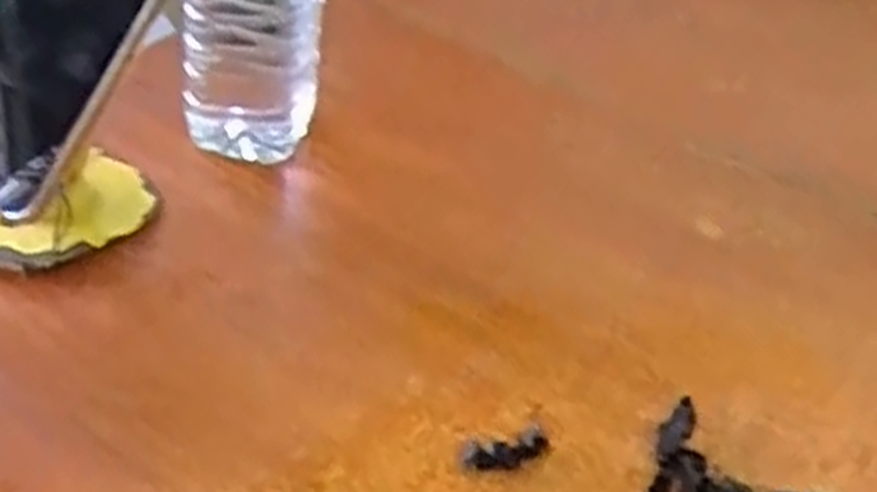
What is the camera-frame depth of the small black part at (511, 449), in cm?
42.2
